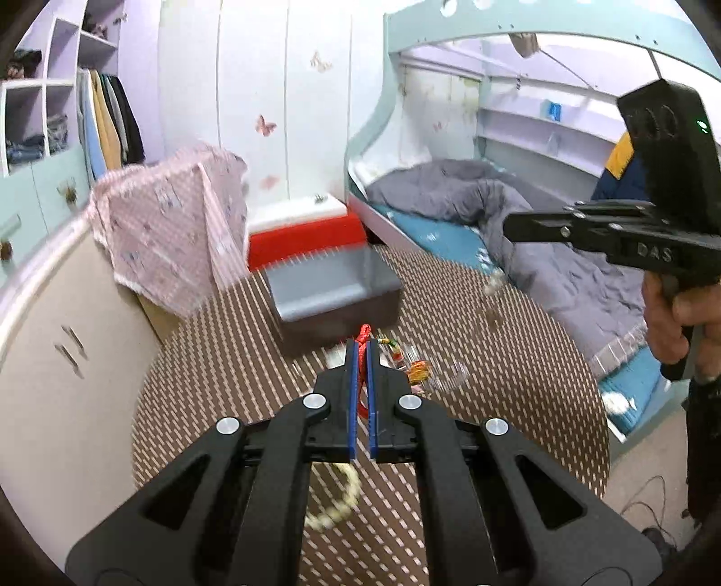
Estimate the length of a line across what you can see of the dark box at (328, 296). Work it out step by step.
Physical size: about 14.1 cm
Endpoints: (273, 313), (397, 277)
Size in pixels = sqrt((397 - 273)^2 + (313 - 277)^2) = 129 px
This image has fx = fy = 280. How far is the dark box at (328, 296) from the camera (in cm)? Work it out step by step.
Distance = focal length * physical size / size in pixels = 280 * 14.1 / 129 = 30.6 cm
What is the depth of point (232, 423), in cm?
6.4
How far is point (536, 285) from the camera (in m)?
0.712
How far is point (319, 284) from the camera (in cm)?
30.6
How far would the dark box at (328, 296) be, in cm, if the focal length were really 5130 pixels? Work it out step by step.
Distance = focal length * physical size / size in pixels = 5130 * 14.1 / 129 = 560.7 cm
